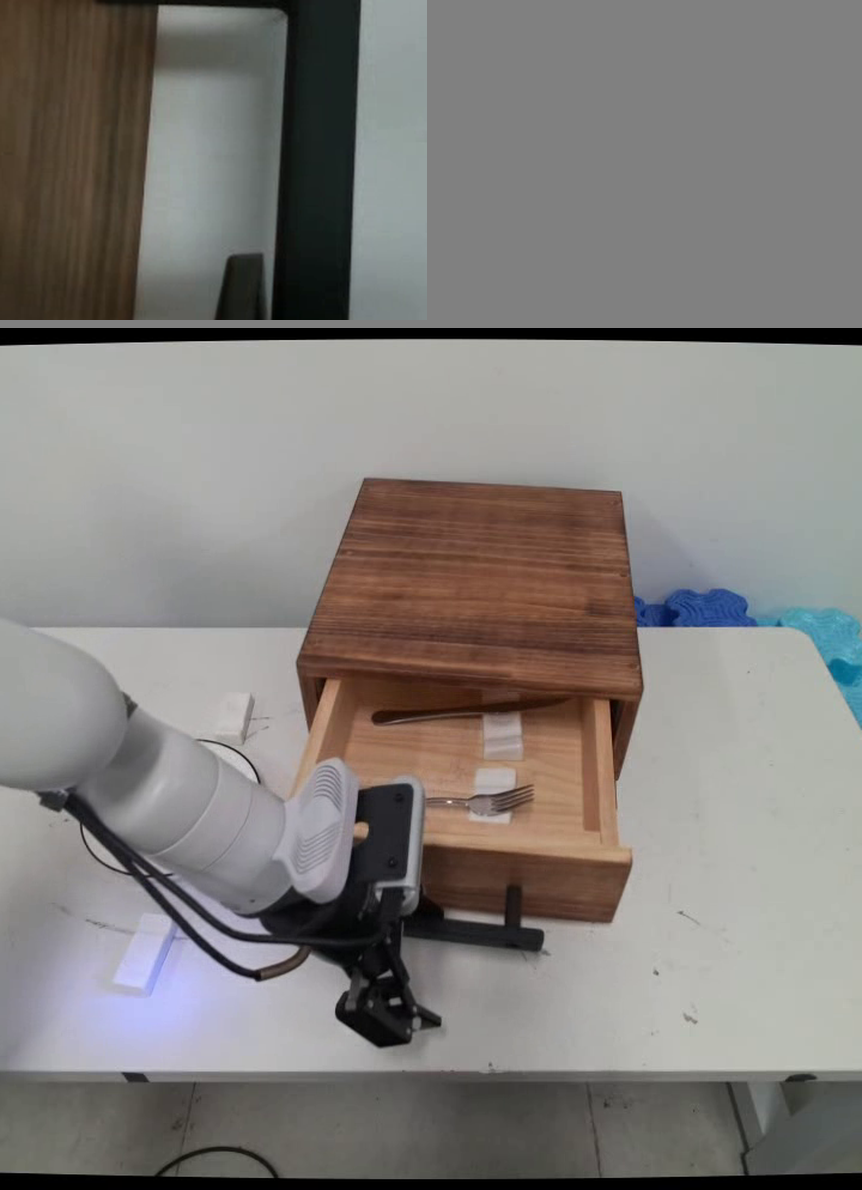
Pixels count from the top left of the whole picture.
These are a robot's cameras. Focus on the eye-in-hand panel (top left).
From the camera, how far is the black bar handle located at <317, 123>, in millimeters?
~176 millimeters

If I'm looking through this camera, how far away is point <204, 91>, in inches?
~10.3 inches

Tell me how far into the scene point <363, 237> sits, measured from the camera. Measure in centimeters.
~24.6 centimeters

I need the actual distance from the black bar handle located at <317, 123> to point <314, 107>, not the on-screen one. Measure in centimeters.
~0.3 centimeters

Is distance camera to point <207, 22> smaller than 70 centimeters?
yes

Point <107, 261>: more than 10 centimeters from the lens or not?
yes

